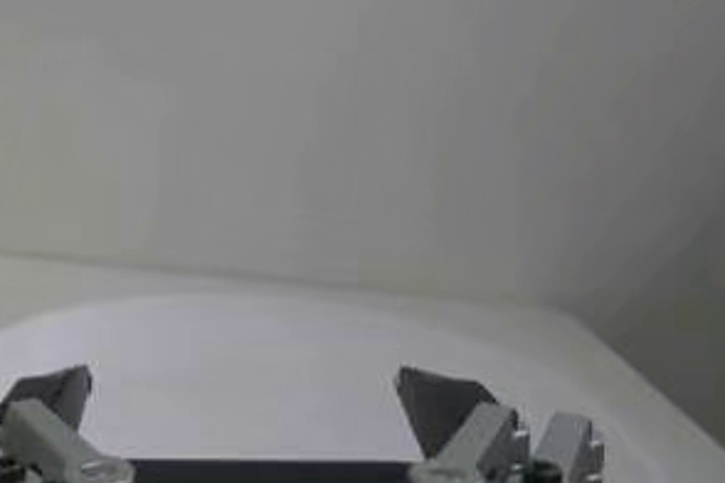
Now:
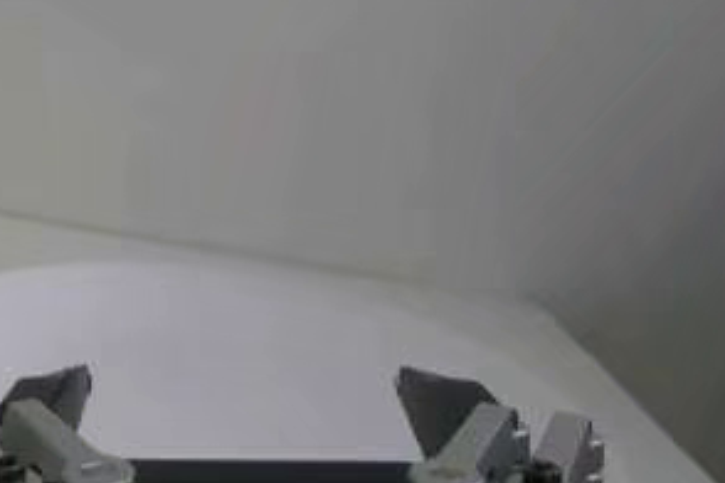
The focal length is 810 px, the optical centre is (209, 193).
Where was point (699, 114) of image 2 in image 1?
[709, 112]
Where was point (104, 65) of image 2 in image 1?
[122, 105]
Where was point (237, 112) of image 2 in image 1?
[255, 141]
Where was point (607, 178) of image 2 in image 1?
[624, 181]
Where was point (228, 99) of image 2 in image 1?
[244, 130]
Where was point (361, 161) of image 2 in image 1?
[379, 181]
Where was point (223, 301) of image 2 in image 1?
[255, 329]
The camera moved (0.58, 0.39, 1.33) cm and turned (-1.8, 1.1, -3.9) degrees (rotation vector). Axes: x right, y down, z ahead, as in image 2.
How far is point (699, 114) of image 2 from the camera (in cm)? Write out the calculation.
Match in image 1: (709, 112)
Lens distortion: small
With the camera's turn undone = (709, 112) rotated by (1.8, -1.1, 3.9) degrees = (694, 121)
Parallax in y = 121 - 114 = 7 px, too small to triangulate
Depth by eye ≈ 62.3 cm
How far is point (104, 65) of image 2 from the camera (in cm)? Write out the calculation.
Match in image 1: (122, 105)
Lens distortion: small
With the camera's turn undone = (122, 105) rotated by (1.8, -1.1, 3.9) degrees = (113, 73)
Parallax in x = 113 - 104 = 9 px, too small to triangulate
Depth by eye ≈ 65.0 cm
